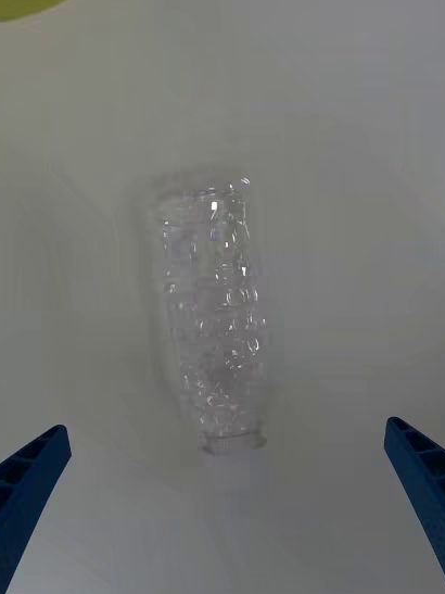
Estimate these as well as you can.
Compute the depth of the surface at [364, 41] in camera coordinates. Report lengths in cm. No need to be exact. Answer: Along the camera's viewing axis, the surface at [364, 41] is 26 cm out.
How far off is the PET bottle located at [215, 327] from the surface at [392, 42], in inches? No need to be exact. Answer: The direct distance between the surface at [392, 42] and the PET bottle located at [215, 327] works out to 8 in.
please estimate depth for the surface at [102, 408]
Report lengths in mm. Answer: Along the camera's viewing axis, the surface at [102, 408] is 244 mm out.
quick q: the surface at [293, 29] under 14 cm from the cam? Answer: no
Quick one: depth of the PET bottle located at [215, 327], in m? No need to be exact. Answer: The PET bottle located at [215, 327] is at a depth of 0.25 m.
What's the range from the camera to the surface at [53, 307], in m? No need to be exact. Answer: The surface at [53, 307] appears at a camera distance of 0.25 m.
